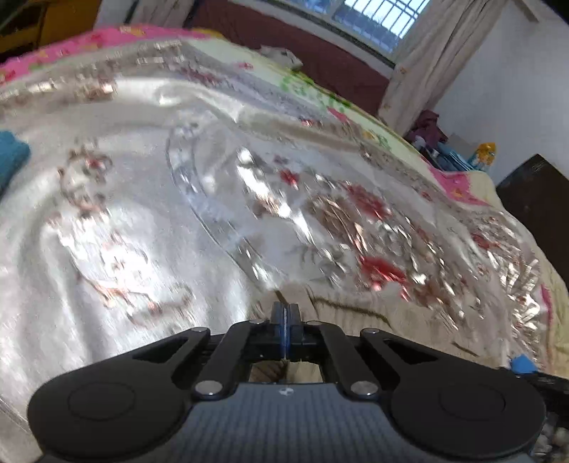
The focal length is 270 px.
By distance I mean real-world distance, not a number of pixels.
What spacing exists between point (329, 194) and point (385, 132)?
0.791 m

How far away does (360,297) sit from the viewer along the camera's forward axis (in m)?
0.239

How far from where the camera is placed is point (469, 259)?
556mm

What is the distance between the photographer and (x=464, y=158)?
5.165ft

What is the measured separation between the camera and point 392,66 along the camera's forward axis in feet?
5.111

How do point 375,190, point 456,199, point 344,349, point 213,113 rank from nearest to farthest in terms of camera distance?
point 344,349 < point 213,113 < point 375,190 < point 456,199

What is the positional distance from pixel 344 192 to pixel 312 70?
161.6 cm

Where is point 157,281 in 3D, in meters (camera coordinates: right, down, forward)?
(-0.088, 0.023, 0.167)

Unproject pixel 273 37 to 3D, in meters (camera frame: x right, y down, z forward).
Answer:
(-0.089, -1.489, 1.440)

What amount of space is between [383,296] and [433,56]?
206.0 centimetres

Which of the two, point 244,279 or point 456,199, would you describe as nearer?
point 244,279

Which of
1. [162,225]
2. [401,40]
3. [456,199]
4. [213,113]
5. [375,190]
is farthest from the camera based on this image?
[401,40]

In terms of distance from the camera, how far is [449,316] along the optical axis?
346mm

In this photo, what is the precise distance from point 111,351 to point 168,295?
57mm

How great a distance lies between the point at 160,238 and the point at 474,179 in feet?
4.563

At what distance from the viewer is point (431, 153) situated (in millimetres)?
1555

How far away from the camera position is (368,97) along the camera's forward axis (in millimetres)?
1657

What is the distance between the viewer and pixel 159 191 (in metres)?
0.211

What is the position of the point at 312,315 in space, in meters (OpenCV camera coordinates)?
(0.021, 0.053, 0.207)

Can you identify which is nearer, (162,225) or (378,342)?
(378,342)

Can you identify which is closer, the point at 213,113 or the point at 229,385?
the point at 229,385

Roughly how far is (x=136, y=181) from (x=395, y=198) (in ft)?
1.600

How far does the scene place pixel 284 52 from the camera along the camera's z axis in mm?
1336
